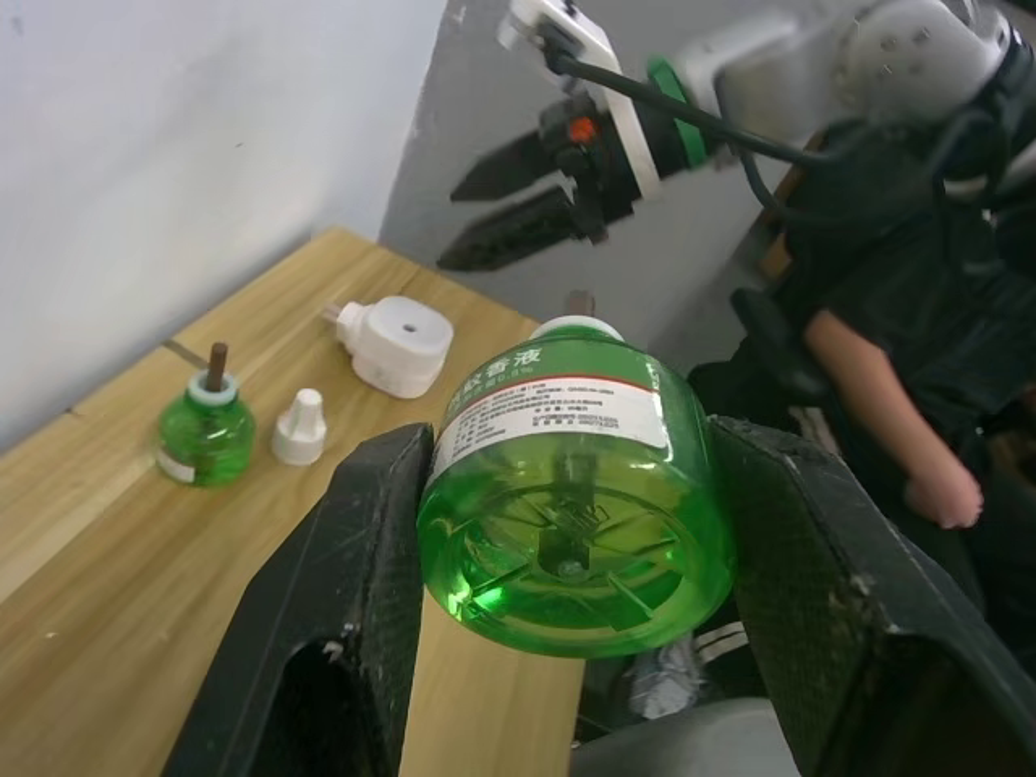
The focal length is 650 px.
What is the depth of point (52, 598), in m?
0.263
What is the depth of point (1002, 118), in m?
0.277
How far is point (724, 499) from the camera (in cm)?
8.5
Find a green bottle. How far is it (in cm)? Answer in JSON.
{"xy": [570, 488], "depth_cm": 7.9}
